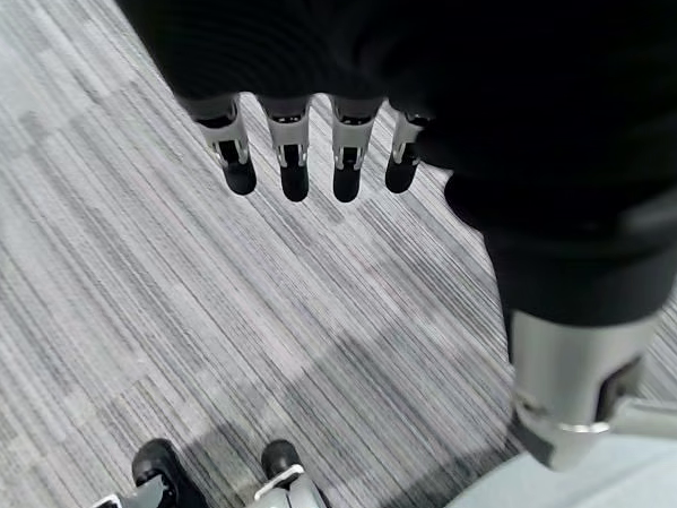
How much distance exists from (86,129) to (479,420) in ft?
2.848

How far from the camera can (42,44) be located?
729 mm

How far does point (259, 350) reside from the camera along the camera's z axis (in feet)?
1.913

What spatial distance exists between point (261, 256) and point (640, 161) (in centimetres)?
60.6

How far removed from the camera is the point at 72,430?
1.795ft

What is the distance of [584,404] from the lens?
93 mm

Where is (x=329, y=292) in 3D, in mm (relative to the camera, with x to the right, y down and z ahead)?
(-16, 67, 609)

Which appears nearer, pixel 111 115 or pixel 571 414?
pixel 571 414

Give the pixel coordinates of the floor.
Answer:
(111, 264)

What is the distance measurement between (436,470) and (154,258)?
585 mm

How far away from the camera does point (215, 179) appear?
2.143ft

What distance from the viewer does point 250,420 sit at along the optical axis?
55.8 cm

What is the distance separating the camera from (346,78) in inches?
2.54

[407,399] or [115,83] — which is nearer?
[407,399]

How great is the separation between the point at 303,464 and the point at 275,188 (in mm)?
467

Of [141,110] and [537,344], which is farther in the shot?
[141,110]

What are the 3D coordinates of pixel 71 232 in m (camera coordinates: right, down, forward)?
(-0.462, -0.036, 0.627)

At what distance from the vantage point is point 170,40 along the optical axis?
65mm
